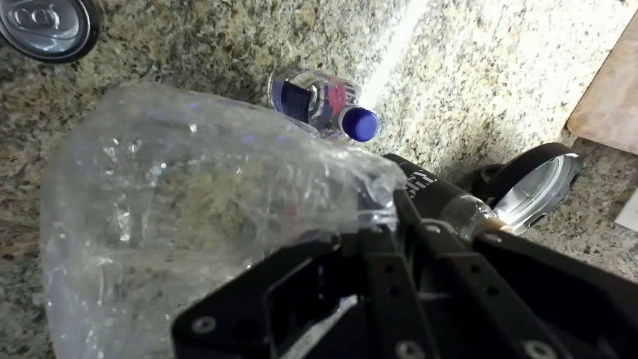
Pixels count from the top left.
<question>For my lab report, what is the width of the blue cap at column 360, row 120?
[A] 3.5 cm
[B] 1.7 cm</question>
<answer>[A]</answer>
